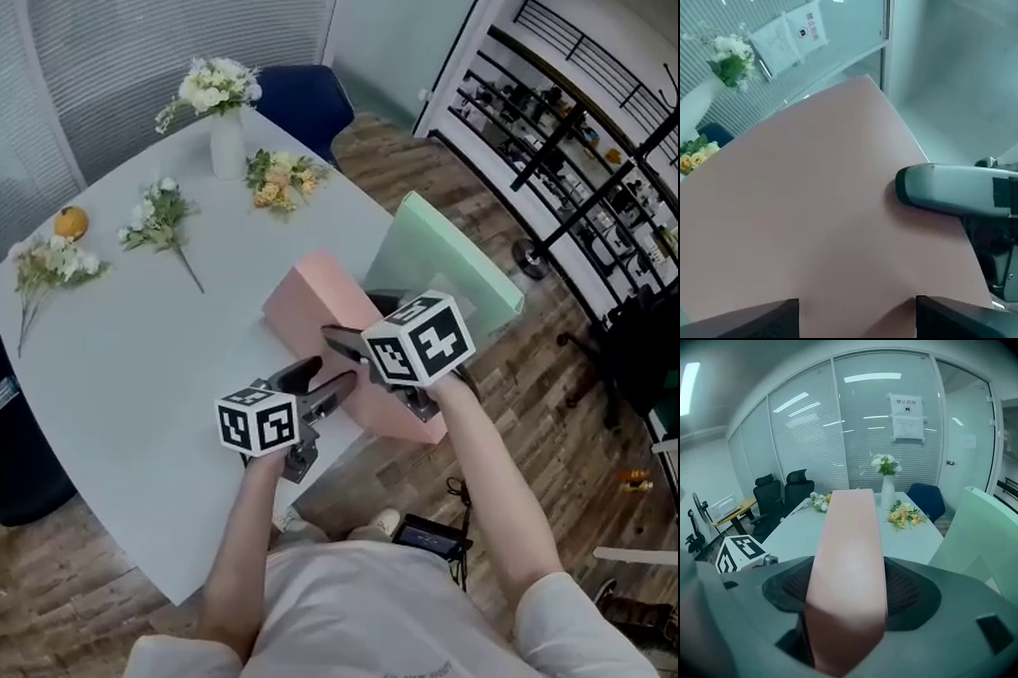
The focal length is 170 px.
In this picture, how far from the camera is the spot at pixel (941, 235)? Use a full sentence.
From the lens, the spot at pixel (941, 235) is about 0.3 feet away.
Where along the depth axis is the spot at pixel (1008, 189), counting from the camera? Use a full sentence.
The image puts the spot at pixel (1008, 189) at a depth of 0.3 feet.
Could you tell me how far apart the spot at pixel (903, 105) and the spot at pixel (970, 106) really are? Use a full sentence.
The Euclidean distance from the spot at pixel (903, 105) to the spot at pixel (970, 106) measures 3.4 feet.
Can you tell if the spot at pixel (970, 106) is more than 4 feet away from the camera? (yes/no)
Yes.
The spot at pixel (964, 156) further away than the spot at pixel (903, 105)? (yes/no)
No.
nearer the camera? the spot at pixel (935, 201) or the spot at pixel (946, 89)
Use a full sentence.
Comparing the spot at pixel (935, 201) with the spot at pixel (946, 89), the nearer to the camera is the spot at pixel (935, 201).
Roughly how far is the spot at pixel (964, 156) from the spot at pixel (935, 201) in the actual scene? Use a full sentence.
The vector from the spot at pixel (964, 156) to the spot at pixel (935, 201) has a length of 8.4 feet.
